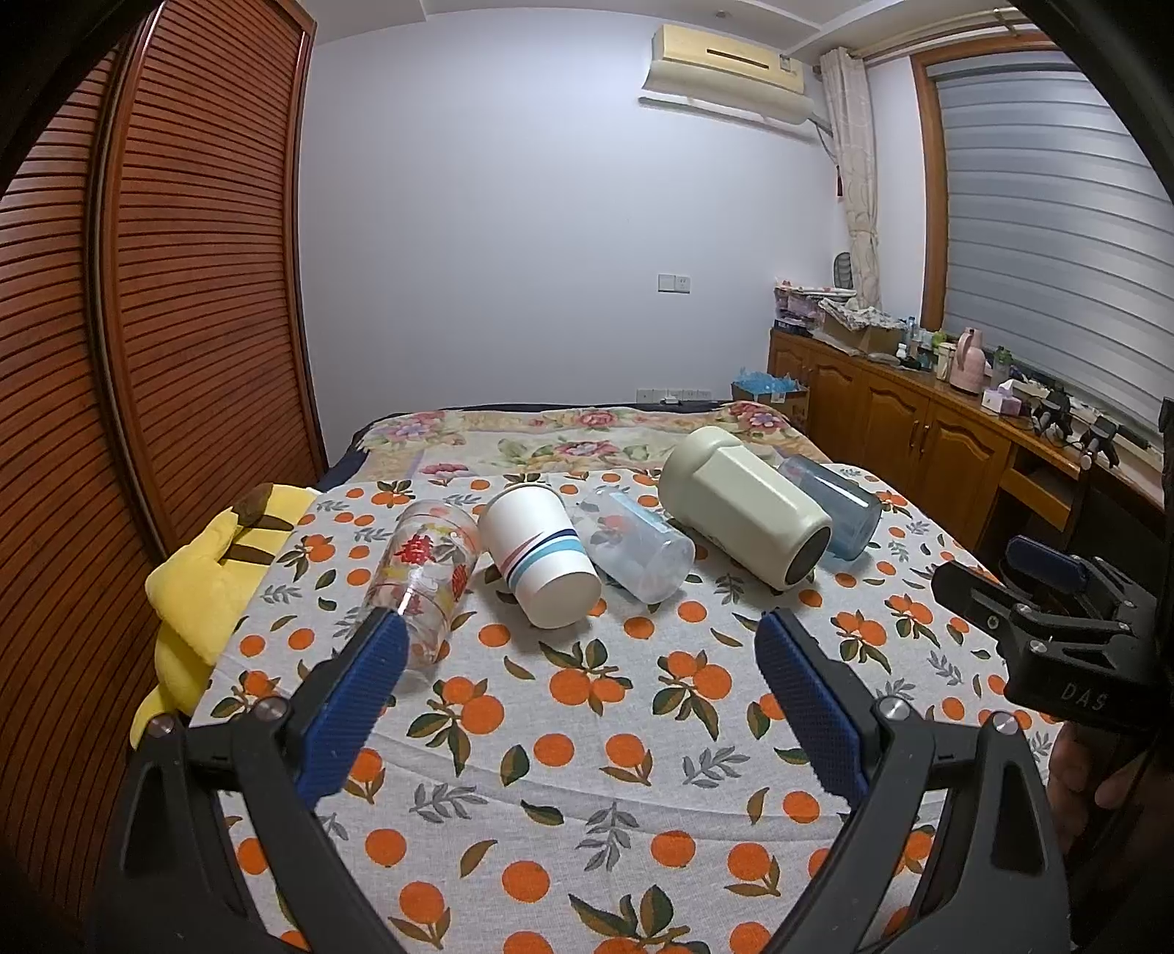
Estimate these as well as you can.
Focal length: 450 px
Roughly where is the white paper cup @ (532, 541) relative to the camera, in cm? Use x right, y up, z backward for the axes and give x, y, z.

(-3.2, -3.5, -28.3)

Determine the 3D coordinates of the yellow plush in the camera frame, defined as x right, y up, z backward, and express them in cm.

(-43.0, -11.7, -36.2)

